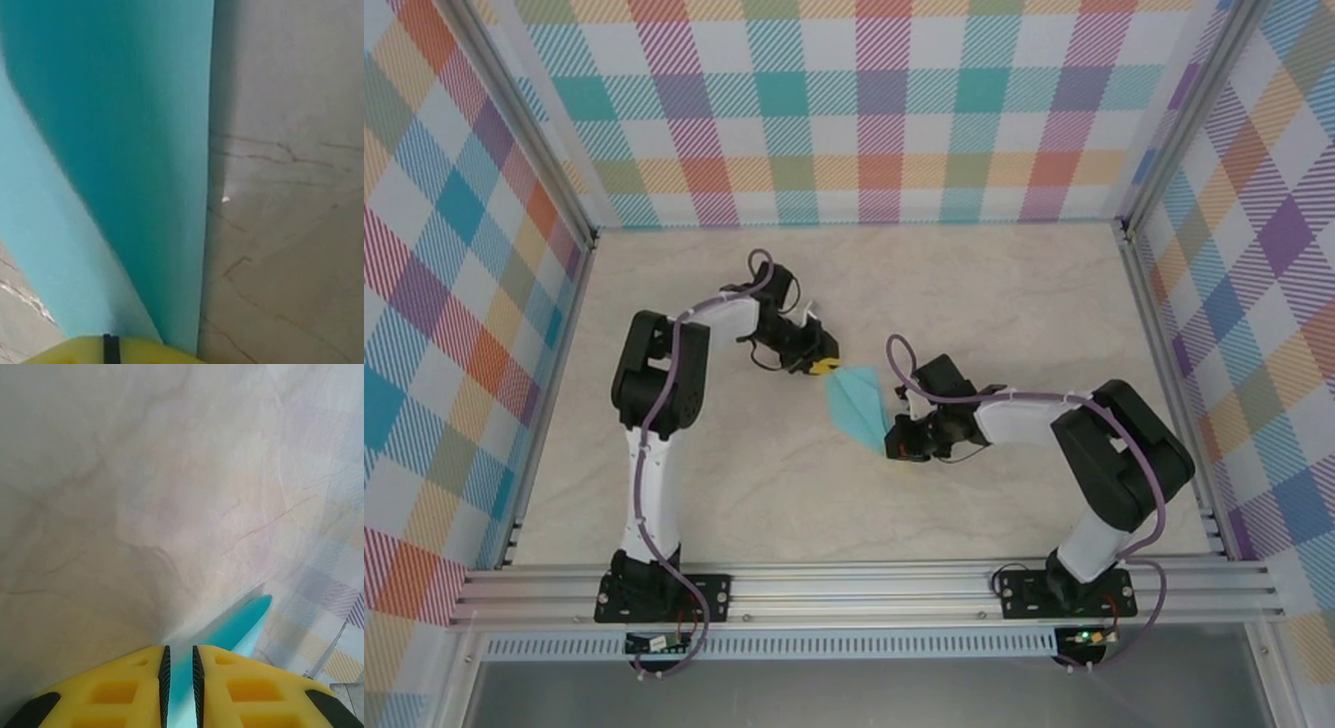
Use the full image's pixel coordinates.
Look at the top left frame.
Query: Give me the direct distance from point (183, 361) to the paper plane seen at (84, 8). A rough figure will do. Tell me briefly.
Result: Somewhere around 49 mm.
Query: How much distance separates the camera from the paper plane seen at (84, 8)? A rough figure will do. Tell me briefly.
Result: Close to 77 mm.
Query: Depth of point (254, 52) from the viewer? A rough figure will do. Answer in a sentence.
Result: Its depth is about 69 mm.
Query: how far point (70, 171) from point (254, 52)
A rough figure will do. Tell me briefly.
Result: Around 33 mm, point to point.
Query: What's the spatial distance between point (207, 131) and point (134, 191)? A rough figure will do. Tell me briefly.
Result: roughly 14 mm
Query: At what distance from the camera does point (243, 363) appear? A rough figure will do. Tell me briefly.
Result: Estimated at 84 mm.
